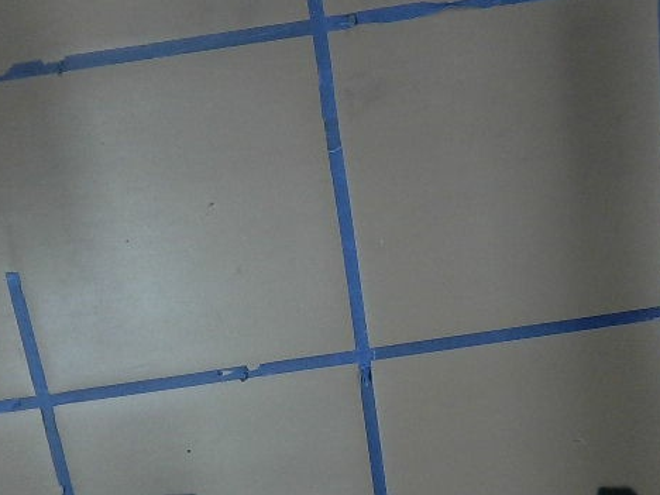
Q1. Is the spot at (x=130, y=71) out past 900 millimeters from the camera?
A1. no

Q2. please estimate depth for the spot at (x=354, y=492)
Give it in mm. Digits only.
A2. 519

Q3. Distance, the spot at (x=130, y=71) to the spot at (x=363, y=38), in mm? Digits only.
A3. 162

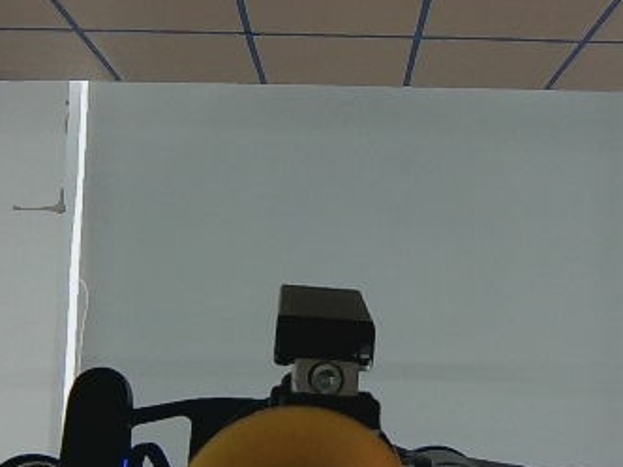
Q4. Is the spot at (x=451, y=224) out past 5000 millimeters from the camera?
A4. no

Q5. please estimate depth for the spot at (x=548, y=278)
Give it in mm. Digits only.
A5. 2566

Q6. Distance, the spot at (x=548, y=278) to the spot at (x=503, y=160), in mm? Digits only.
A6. 380

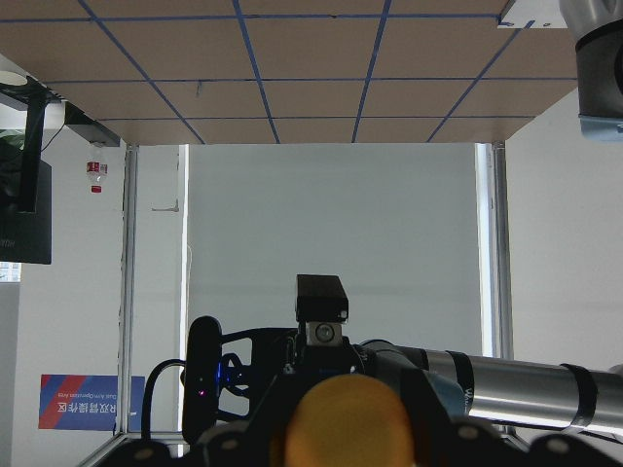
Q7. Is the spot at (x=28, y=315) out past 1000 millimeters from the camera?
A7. yes

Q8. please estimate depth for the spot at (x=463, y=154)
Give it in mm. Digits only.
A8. 2625

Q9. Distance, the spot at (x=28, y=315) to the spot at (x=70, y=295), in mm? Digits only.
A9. 256

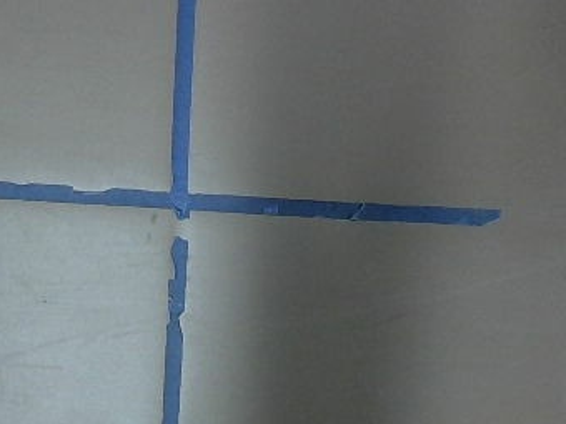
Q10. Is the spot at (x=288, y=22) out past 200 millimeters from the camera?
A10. yes

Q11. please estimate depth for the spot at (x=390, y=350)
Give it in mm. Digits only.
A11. 464

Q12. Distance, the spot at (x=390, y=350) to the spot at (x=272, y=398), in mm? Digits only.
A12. 77

